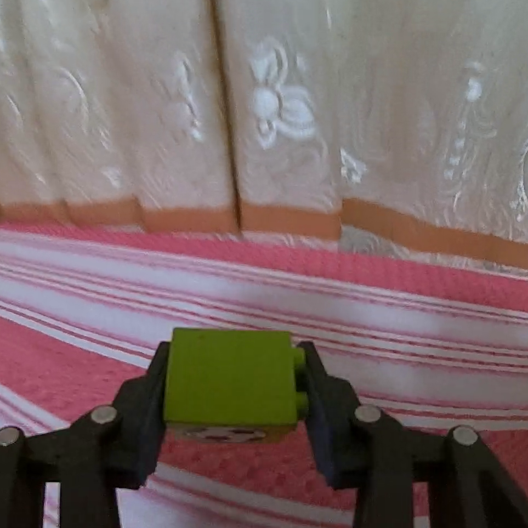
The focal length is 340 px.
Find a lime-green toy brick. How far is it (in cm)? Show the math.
Location: (225, 377)
Opposite edges: (166, 377), (294, 378)
Size in the image = sqrt((294 - 166)**2 + (378 - 377)**2) = 128 px
Physical size ~ 3.7 cm
Distance from the camera = focal length * physical size / size in the image = 340 * 3.7 / 128 = 9.8 cm
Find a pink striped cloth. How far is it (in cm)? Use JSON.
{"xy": [21, 325], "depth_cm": 21.8}
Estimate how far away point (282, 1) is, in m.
0.168
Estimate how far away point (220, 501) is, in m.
0.126
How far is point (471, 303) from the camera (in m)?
0.230
